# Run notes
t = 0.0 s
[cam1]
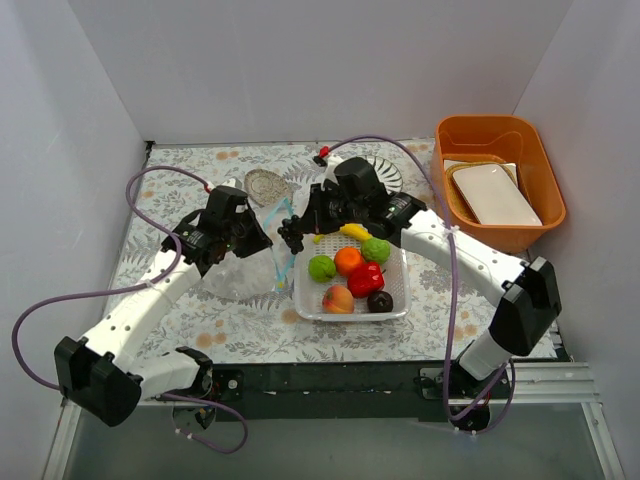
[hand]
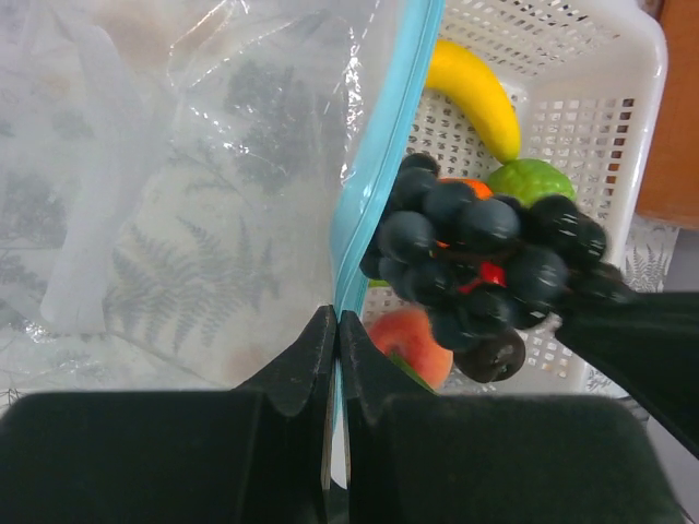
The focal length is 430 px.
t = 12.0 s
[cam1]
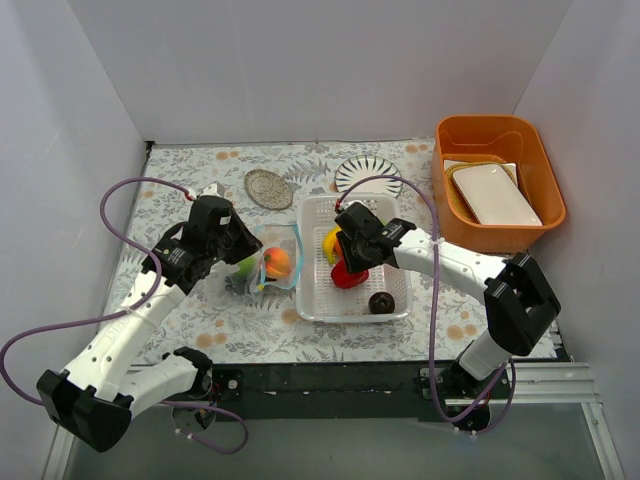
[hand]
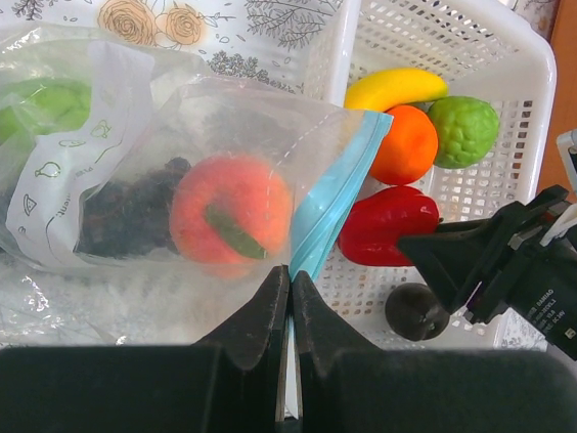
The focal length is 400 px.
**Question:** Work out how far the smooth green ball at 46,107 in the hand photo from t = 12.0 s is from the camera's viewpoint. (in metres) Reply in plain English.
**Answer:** Roughly 0.252 m.

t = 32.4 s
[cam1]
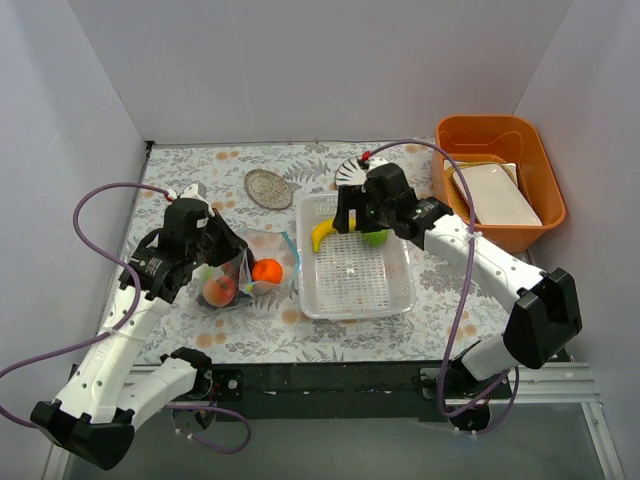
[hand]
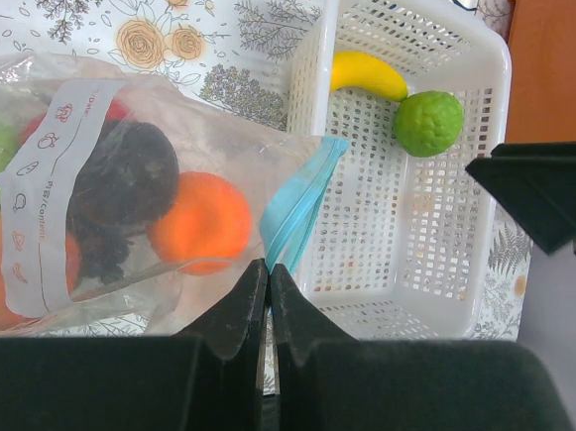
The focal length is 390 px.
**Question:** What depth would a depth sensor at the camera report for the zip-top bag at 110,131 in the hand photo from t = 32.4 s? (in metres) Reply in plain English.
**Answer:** That's 0.246 m.

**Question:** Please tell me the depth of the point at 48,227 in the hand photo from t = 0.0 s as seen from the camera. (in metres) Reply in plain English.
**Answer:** Its depth is about 0.253 m.

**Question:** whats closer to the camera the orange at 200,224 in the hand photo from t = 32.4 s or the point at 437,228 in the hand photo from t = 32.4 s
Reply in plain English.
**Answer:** The orange at 200,224 in the hand photo from t = 32.4 s sits closer.

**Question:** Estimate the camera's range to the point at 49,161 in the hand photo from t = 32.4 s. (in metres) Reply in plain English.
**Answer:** 0.209 m from the camera.

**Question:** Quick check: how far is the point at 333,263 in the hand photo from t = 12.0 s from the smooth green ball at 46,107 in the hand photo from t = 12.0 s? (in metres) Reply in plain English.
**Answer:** About 0.278 m apart.

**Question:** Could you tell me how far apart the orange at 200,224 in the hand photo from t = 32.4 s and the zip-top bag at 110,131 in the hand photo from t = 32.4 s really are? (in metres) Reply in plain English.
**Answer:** Close to 0.083 m.

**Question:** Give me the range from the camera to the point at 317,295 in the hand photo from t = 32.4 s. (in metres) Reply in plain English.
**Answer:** Roughly 0.452 m.

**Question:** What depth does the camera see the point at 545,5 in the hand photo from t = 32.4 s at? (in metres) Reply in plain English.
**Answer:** Somewhere near 0.553 m.

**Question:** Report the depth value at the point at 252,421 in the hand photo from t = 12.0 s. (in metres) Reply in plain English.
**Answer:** Its depth is about 0.054 m.

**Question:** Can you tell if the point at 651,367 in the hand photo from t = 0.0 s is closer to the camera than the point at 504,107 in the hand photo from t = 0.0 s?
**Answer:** yes

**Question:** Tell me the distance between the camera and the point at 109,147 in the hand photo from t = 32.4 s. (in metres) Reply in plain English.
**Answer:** Somewhere near 0.239 m.

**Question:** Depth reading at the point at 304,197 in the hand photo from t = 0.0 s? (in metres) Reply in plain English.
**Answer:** It's about 0.327 m away.

